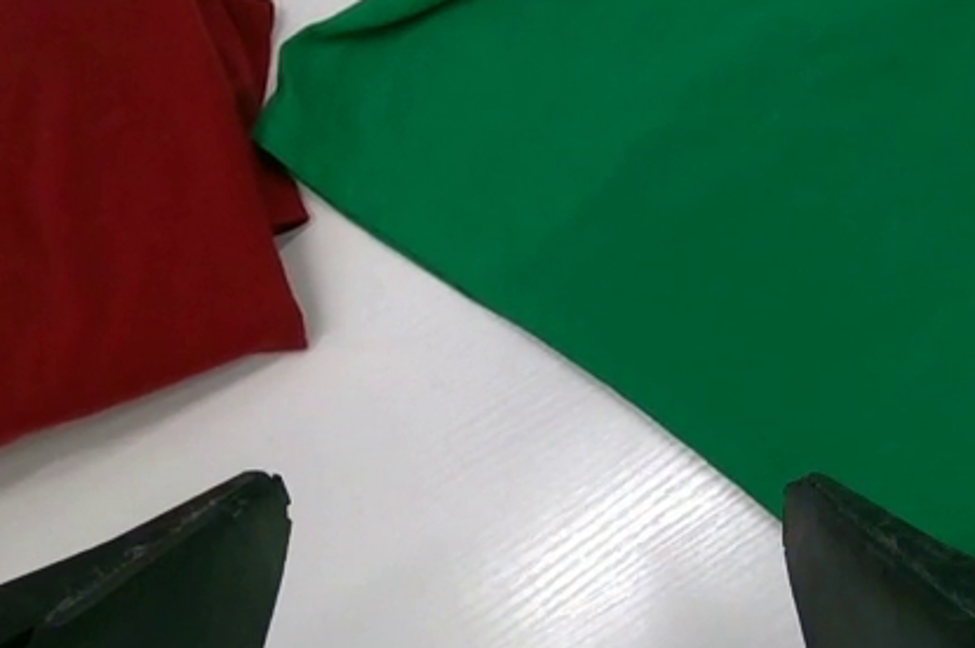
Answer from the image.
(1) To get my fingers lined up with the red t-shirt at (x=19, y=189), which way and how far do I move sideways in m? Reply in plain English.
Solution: With respect to the gripper tips, the lateral displacement of the red t-shirt is 0.203 meters to the left.
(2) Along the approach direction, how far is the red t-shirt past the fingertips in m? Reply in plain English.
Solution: The axial distance from the jaws to the red t-shirt is 0.200 meters.
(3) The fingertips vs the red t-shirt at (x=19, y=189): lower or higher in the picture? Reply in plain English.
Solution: The fingertips are lower in the picture.
